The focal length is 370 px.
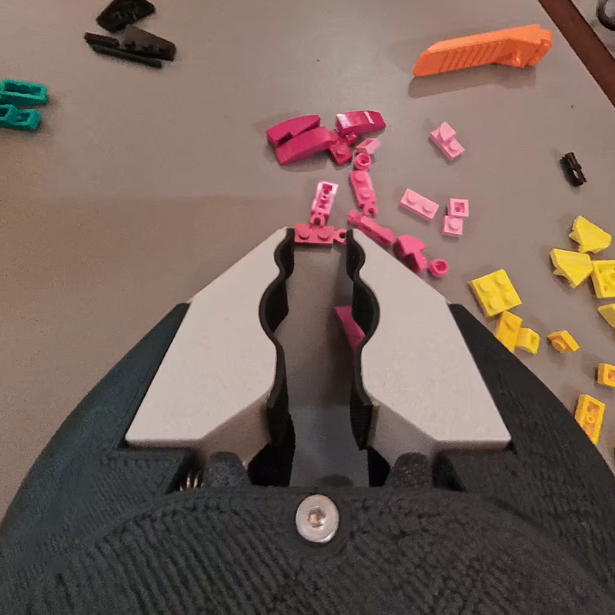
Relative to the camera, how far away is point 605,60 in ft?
0.601

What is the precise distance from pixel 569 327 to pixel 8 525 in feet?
0.597

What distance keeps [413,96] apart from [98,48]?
153 mm

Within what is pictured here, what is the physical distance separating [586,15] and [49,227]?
29.8 centimetres

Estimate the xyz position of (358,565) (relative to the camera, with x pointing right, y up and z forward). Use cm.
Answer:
(0.6, -3.2, 5.0)

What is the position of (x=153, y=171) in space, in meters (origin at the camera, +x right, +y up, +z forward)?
(-0.067, 0.061, 0.156)

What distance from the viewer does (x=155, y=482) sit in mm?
63

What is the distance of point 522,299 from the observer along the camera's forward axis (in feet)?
0.504

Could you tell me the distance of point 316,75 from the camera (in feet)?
0.553

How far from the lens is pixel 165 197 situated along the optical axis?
0.504 ft

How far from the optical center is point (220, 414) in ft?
0.236

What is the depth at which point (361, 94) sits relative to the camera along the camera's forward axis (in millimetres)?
168

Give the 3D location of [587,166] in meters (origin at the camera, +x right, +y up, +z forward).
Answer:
(0.138, 0.071, 0.167)

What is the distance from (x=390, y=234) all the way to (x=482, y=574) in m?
0.119

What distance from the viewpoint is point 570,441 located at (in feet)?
0.213

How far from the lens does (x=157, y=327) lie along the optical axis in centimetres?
9.1

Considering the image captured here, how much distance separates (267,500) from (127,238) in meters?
0.129
